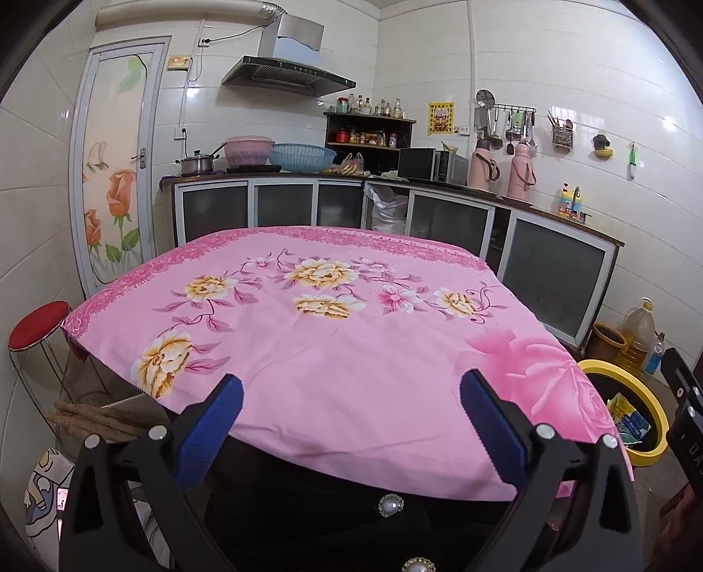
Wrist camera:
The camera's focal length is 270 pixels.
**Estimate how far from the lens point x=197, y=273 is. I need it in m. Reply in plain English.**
Depth: 0.44m.

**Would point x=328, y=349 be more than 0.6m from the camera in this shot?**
Nope.

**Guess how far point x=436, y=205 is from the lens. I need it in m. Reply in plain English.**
That's 1.59m.

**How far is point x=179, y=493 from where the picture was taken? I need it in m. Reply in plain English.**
0.04m.

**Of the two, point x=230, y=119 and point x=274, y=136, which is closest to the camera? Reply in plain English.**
Point x=230, y=119 sits closer.

